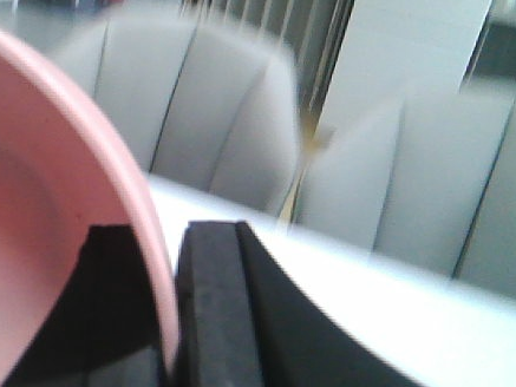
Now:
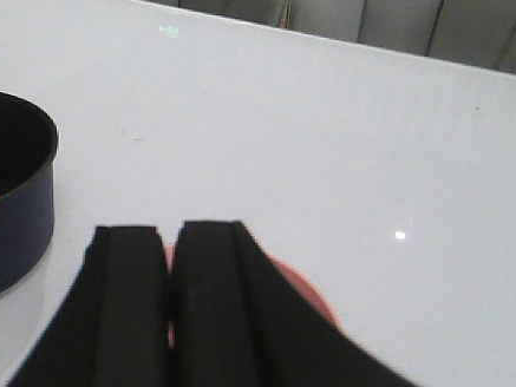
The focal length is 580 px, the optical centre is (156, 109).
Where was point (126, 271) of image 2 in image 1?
on the gripper
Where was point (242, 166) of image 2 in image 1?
out of view
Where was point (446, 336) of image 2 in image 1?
out of view
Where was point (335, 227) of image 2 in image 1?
out of view
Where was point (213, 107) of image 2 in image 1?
out of view
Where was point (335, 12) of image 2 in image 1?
[349, 210]
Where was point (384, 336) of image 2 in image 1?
out of view
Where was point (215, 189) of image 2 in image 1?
out of view
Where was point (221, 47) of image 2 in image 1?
hidden
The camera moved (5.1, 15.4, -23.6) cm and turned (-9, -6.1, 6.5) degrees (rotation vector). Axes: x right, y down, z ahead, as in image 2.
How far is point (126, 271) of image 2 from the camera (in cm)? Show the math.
In image 1: it moves with the camera, so can't triangulate
Depth by eye ≈ 9.7 cm
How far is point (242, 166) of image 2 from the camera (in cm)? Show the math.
In image 1: out of view, so can't triangulate
Depth by eye ≈ 55.1 cm
